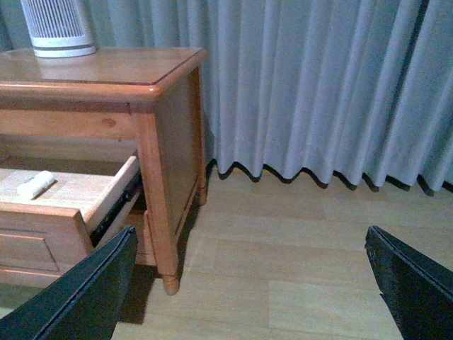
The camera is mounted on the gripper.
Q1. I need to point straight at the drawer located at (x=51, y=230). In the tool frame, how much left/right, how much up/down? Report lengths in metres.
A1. 0.211 metres to the left, 0.149 metres down

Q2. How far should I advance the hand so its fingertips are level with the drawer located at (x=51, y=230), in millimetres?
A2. 170 millimetres

